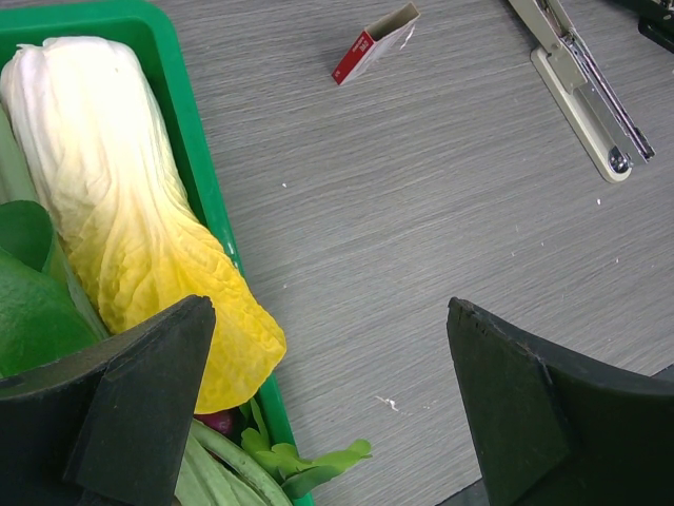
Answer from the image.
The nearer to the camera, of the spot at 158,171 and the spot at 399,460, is the spot at 158,171.
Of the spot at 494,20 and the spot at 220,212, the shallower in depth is the spot at 220,212.
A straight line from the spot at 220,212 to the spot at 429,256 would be 18.0 cm long.
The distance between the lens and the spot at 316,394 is 31.0 cm.
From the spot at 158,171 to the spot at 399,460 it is 27.9 cm.
